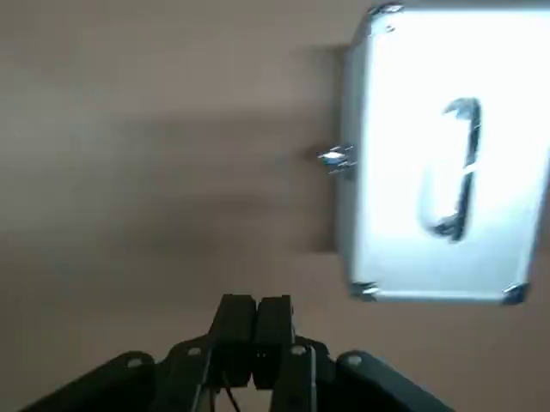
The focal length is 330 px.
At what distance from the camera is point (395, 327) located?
48.1cm

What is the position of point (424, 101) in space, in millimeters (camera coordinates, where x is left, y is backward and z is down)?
(-117, -264, -86)

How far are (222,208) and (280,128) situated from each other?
133 millimetres

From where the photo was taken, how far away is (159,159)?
44.3cm

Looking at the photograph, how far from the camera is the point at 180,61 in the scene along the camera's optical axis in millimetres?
408

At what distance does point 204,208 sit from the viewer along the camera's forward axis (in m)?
0.457

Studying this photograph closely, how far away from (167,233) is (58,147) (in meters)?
0.187

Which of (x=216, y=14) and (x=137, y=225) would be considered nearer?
(x=216, y=14)

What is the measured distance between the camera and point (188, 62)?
0.408m

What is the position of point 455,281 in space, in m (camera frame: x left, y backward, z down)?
(-0.161, -0.300, 0.066)

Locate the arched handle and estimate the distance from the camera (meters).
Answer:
(470, 168), 0.274 meters

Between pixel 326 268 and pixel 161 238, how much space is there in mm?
238

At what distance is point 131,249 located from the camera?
18.99 inches

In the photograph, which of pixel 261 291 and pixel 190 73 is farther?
pixel 261 291

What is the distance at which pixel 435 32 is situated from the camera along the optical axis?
251mm

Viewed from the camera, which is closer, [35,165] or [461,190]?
[461,190]

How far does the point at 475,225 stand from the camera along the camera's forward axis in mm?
286

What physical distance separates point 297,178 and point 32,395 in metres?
0.592
